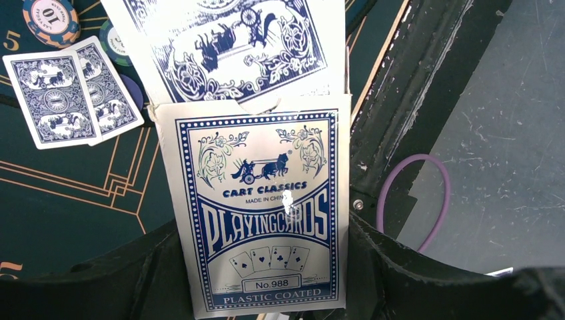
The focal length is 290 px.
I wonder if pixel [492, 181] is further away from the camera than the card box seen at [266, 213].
yes
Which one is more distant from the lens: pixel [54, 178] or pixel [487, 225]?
pixel [487, 225]
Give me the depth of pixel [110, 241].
32.9 cm
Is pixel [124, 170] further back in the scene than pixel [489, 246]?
no
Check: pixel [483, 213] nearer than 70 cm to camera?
yes
